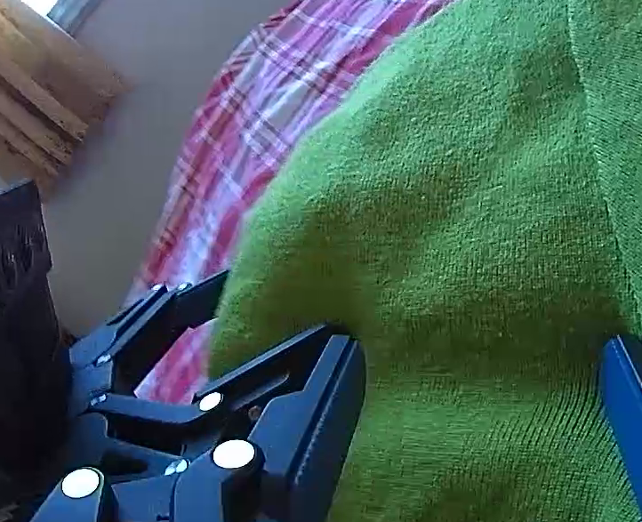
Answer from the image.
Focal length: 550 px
Which is nearer to us in this shot, the surface at x=157, y=494 or the surface at x=170, y=139? Answer: Looks like the surface at x=157, y=494.
Can you tell me whether the surface at x=612, y=513 or the surface at x=143, y=77 is closer to the camera? Answer: The surface at x=612, y=513 is nearer.
Depth reading at the surface at x=30, y=172 in inches? Answer: I'd estimate 53.2 inches.
